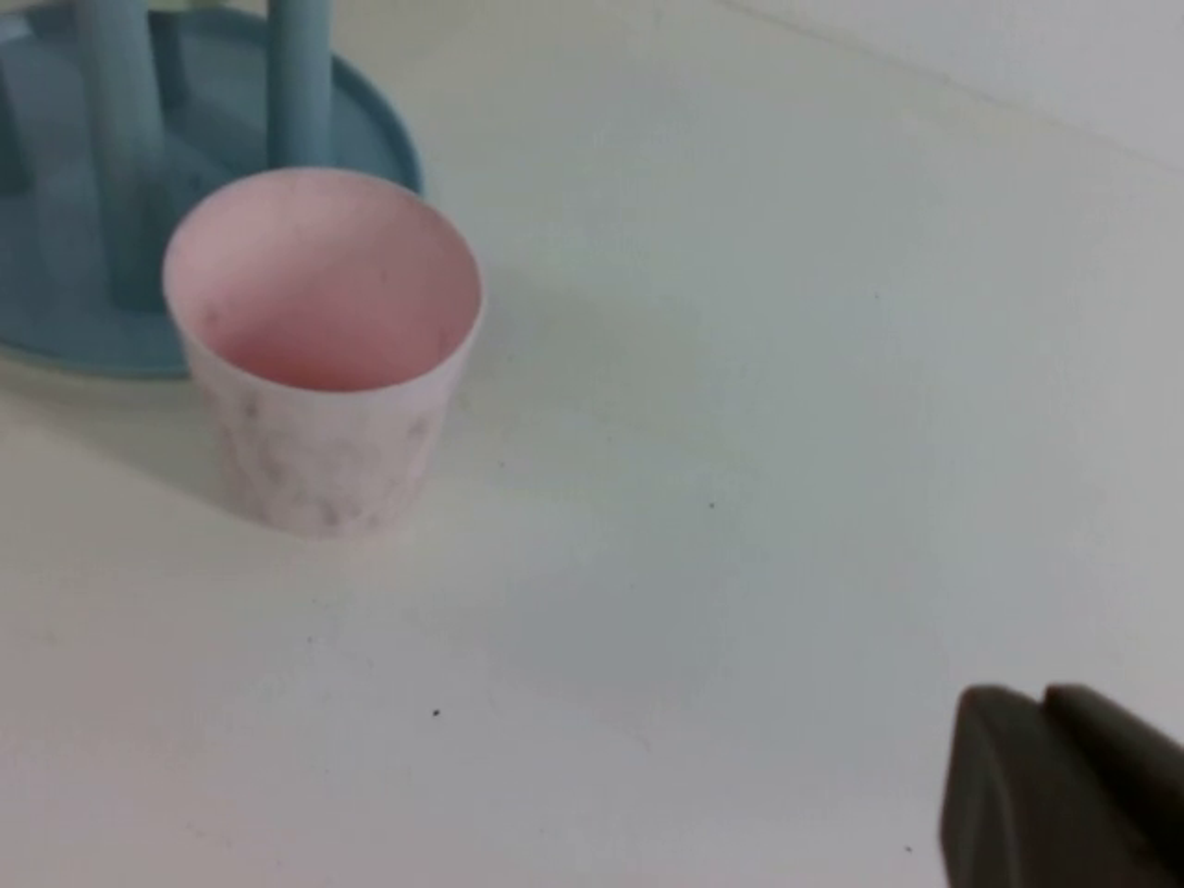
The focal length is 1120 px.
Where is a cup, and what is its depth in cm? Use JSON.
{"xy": [326, 300], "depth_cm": 33.0}
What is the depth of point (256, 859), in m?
0.28
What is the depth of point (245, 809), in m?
0.29
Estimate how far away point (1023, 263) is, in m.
0.49
